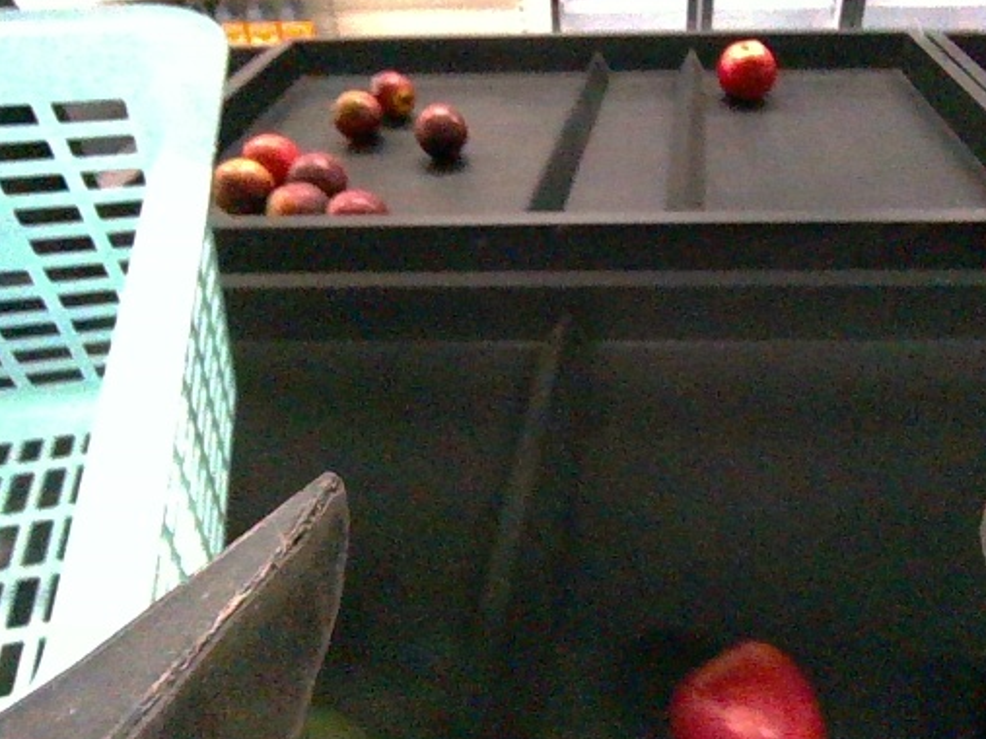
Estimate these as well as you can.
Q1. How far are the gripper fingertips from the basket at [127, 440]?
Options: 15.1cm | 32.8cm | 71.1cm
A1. 15.1cm

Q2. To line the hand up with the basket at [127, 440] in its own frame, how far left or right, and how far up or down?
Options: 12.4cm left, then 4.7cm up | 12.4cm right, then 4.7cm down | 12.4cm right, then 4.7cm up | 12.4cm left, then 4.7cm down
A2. 12.4cm left, then 4.7cm down

